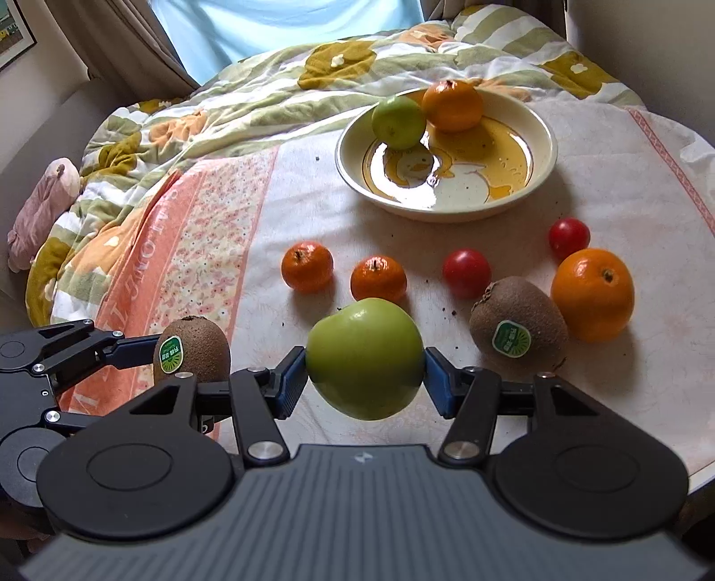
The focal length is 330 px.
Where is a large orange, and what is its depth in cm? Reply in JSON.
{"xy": [592, 287], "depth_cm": 15.6}
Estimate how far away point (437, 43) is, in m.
0.891
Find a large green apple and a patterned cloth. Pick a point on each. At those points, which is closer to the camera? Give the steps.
Large green apple: pixel (366, 351), depth ≈ 11.8 cm
Patterned cloth: pixel (269, 99), depth ≈ 86.8 cm
Depths: 11.8 < 86.8
Closer to the camera: large green apple
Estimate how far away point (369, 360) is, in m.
0.117
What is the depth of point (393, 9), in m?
1.118
